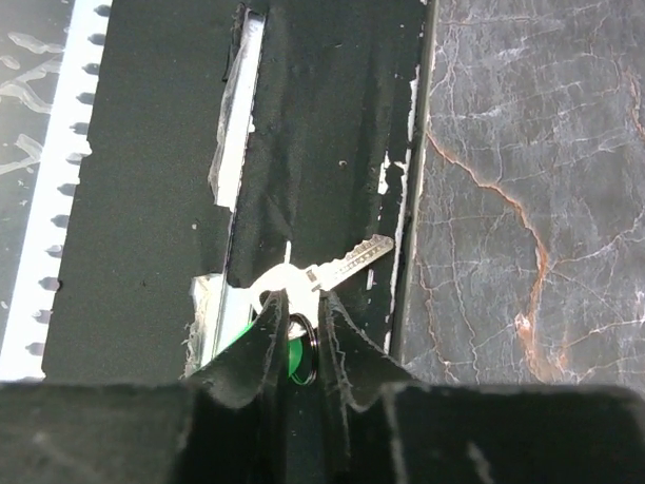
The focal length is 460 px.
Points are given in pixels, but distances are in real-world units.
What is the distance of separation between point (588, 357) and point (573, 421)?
6.20 inches

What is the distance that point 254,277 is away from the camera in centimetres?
15.5

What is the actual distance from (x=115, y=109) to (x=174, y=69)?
25 mm

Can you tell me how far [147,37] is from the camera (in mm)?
159

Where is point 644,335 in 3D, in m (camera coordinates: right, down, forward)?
(0.118, 0.035, 0.169)

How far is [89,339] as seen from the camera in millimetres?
145

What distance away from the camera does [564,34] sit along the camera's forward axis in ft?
0.59

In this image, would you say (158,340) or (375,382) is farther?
(158,340)

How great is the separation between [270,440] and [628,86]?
0.637ft

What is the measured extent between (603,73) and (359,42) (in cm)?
9.7

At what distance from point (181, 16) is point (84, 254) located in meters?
0.09

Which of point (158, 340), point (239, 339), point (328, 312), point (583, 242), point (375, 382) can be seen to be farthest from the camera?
point (583, 242)

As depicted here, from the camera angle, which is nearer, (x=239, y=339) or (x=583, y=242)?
(x=239, y=339)

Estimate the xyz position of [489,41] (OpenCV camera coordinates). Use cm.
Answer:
(6.4, -7.7, 17.8)

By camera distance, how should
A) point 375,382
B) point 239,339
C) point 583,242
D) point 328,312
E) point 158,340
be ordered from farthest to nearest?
point 583,242 → point 158,340 → point 328,312 → point 239,339 → point 375,382

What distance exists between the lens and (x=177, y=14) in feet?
0.53

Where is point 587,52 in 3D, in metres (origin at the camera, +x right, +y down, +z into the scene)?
(0.104, -0.074, 0.181)

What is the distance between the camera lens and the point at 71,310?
0.15m

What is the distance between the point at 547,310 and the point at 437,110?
8.4cm

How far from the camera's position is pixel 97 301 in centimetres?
14.7

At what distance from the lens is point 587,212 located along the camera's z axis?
0.17 meters

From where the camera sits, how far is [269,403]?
6.5cm

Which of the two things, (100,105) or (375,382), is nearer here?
(375,382)
